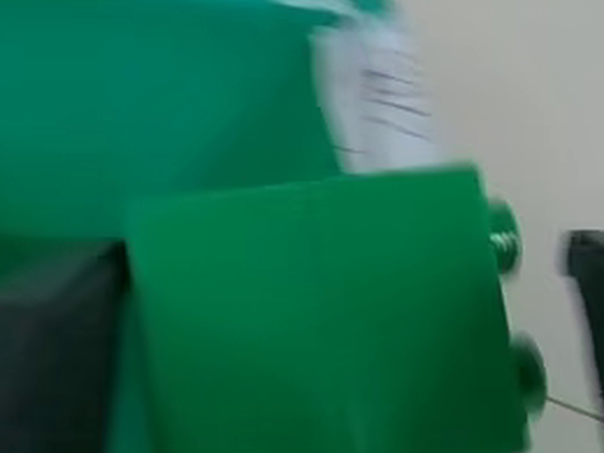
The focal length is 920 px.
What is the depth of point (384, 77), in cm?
19.0
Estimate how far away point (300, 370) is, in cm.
9.2
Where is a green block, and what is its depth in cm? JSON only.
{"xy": [324, 331], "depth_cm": 9.3}
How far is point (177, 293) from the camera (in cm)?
9.3
